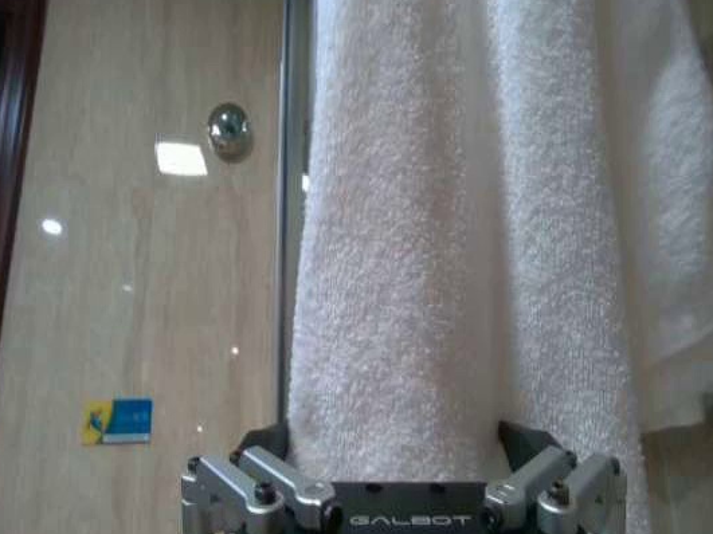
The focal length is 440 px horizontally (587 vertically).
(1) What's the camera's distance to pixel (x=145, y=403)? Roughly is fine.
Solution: Roughly 85 cm
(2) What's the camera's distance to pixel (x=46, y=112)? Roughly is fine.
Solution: Roughly 96 cm
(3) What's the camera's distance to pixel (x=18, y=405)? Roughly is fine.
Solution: Roughly 82 cm
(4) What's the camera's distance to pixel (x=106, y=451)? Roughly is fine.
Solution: Roughly 82 cm
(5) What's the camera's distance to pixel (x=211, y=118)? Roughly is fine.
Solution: Roughly 100 cm
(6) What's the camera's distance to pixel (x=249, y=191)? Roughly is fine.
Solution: Roughly 97 cm
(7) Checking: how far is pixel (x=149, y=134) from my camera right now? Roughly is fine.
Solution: Roughly 98 cm
